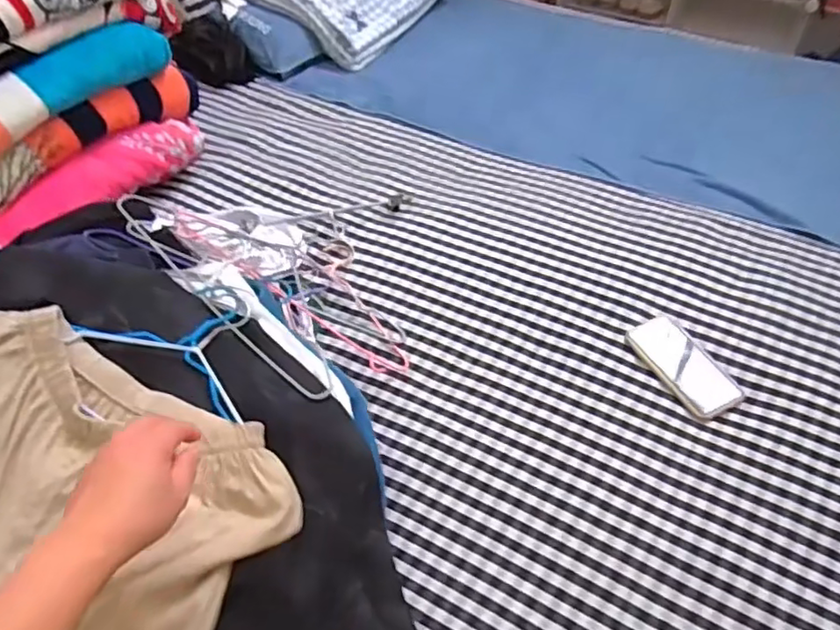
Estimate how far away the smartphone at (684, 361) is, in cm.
83.4
